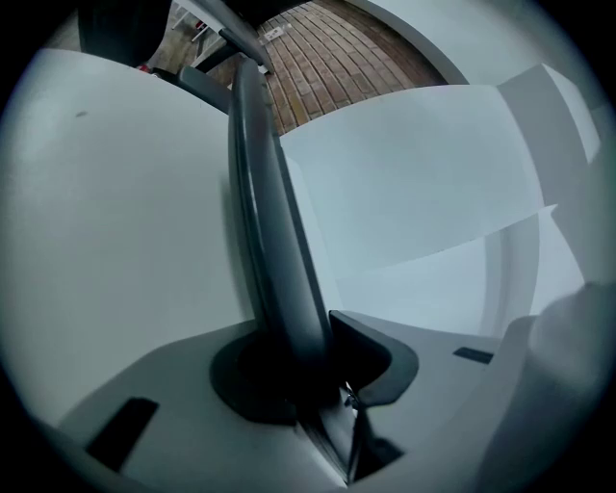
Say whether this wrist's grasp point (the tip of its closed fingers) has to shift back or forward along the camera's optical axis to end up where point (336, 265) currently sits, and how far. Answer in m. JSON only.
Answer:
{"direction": "forward", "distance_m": 0.241}

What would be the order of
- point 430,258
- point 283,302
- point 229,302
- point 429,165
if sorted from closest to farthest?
point 283,302 < point 229,302 < point 429,165 < point 430,258

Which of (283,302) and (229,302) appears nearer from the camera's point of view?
(283,302)

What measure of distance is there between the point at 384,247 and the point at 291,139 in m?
0.363

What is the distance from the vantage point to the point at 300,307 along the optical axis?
73 millimetres

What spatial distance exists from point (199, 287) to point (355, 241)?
0.307 metres

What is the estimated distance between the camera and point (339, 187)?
0.321 metres

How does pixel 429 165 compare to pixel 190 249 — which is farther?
pixel 429 165

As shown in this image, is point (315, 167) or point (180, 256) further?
point (315, 167)

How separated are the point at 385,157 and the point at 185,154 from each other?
1.163 ft

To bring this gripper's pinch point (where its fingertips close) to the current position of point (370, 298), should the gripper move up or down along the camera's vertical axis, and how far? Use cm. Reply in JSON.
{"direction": "down", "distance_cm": 8.8}

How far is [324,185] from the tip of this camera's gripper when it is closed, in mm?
295

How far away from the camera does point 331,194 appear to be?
32.9 centimetres

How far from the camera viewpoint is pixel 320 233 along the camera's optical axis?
0.350 m

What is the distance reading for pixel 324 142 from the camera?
1.028 feet

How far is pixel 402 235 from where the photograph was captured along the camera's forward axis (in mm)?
290

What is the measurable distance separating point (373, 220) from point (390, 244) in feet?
0.216

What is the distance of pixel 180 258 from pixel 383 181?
0.357m

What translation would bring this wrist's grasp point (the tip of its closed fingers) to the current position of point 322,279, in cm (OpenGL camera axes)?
(2.1, -2.2, -19.0)

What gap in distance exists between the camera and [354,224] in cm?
32.2

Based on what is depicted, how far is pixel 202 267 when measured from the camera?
84 mm

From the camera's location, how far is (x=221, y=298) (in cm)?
9.2

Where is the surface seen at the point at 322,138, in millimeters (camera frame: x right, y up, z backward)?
(34, 263, -313)

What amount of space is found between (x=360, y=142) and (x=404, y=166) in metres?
0.115

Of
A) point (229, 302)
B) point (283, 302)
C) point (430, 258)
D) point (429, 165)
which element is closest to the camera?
point (283, 302)

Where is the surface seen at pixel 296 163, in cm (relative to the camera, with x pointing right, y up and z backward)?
(-3.1, 20.7, -34.2)

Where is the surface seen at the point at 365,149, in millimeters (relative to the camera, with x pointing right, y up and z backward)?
(129, 218, -288)
